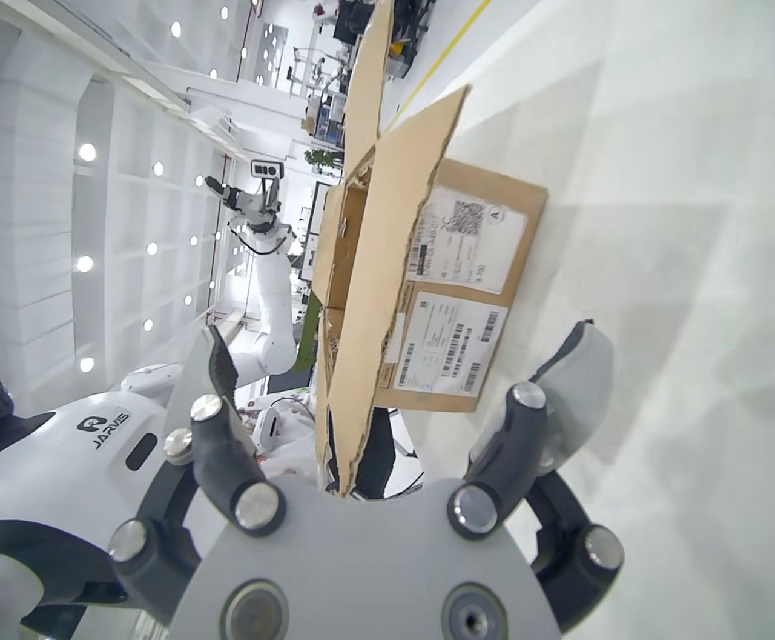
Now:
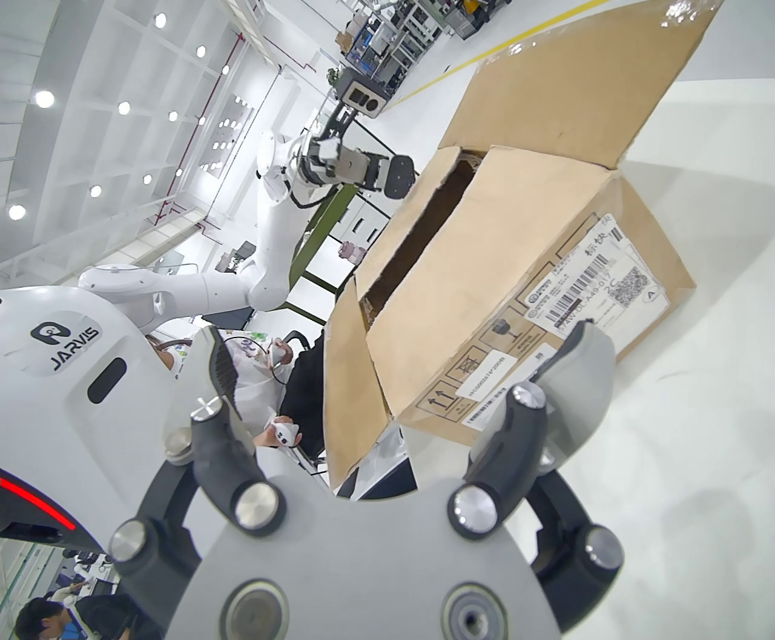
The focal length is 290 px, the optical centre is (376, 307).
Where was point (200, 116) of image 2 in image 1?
[215, 232]
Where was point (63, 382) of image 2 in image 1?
[104, 456]
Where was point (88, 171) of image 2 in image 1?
[137, 311]
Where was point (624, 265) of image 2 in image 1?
[447, 203]
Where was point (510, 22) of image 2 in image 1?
[432, 48]
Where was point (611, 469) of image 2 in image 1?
hidden
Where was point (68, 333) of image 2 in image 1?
[105, 421]
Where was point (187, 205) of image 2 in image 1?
[227, 309]
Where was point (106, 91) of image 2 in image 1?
[133, 240]
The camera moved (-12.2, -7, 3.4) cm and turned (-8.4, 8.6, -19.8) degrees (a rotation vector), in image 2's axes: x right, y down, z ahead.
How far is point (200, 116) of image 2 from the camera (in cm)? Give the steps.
Match in image 1: (215, 232)
Lens distortion: too large to triangulate
Depth by eye ≈ 562.9 cm
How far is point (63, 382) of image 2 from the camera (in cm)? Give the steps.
Match in image 1: (104, 456)
Lens distortion: too large to triangulate
Depth by eye ≈ 27.7 cm
